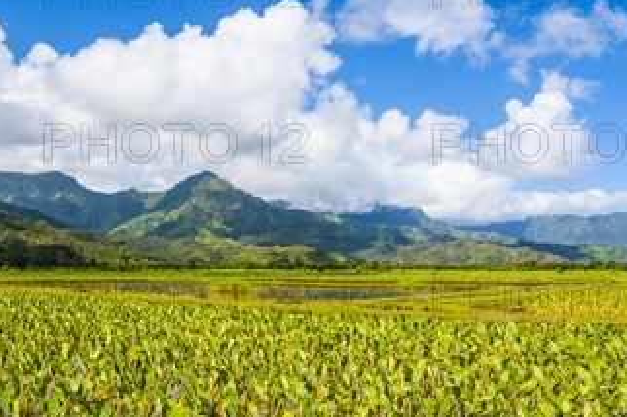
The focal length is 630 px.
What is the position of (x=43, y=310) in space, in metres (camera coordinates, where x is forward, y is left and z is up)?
(35.63, 15.97, -6.11)

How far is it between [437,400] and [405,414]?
3.65 feet

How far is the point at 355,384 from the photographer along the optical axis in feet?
62.6

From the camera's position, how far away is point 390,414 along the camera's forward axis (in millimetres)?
13560

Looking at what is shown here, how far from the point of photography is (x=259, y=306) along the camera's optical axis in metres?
50.6

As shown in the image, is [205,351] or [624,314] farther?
[624,314]

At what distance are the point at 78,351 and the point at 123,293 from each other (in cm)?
4429

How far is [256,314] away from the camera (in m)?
35.3

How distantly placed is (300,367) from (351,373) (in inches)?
96.8

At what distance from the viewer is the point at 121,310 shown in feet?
119

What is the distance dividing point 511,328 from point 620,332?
22.7 feet

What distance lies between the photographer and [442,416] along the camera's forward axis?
13.3 m

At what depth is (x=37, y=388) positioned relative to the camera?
14.2m

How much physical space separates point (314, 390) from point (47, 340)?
1410cm

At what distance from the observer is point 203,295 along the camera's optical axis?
234 ft

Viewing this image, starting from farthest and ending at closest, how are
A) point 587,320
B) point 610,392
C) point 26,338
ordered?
point 587,320 > point 26,338 > point 610,392

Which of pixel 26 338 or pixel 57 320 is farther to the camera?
pixel 57 320

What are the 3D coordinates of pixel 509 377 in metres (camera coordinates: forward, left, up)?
(17.41, -5.02, -4.43)

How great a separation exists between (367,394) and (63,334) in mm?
18337

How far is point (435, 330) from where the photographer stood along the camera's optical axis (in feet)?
96.6

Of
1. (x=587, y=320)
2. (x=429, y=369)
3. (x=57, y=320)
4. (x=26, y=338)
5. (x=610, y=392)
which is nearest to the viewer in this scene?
(x=610, y=392)

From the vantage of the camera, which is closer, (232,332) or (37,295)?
(232,332)

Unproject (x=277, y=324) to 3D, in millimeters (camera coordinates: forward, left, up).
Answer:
(31084, 1878, -5732)
